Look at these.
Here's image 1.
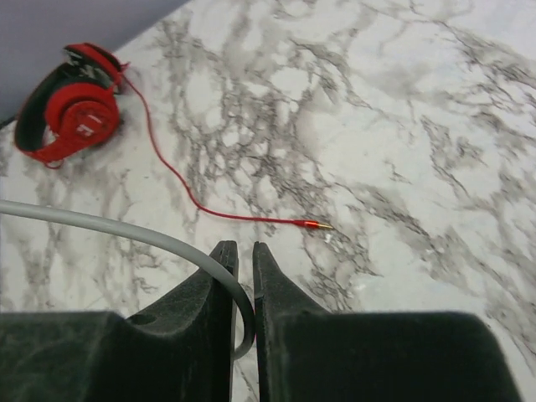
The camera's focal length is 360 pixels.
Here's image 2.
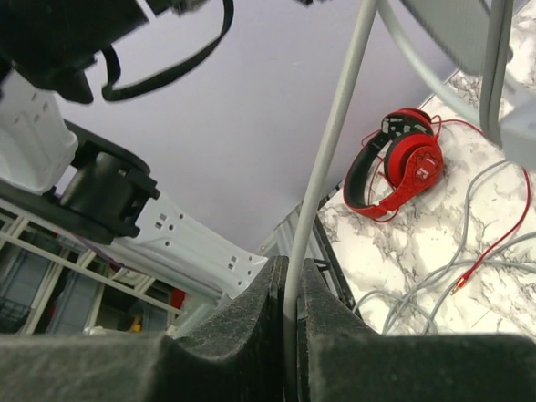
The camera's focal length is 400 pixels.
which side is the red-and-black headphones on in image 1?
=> left
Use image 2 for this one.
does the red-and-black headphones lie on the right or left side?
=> right
